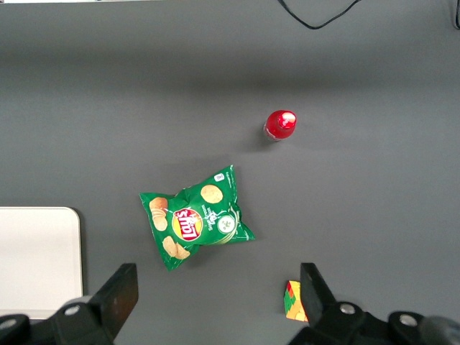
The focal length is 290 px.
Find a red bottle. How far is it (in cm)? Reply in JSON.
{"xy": [280, 124], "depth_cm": 46.1}
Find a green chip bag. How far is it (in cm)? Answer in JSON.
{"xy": [194, 224], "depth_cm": 51.8}
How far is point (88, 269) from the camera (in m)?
0.617
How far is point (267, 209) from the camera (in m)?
0.595
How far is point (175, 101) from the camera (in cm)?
58.9
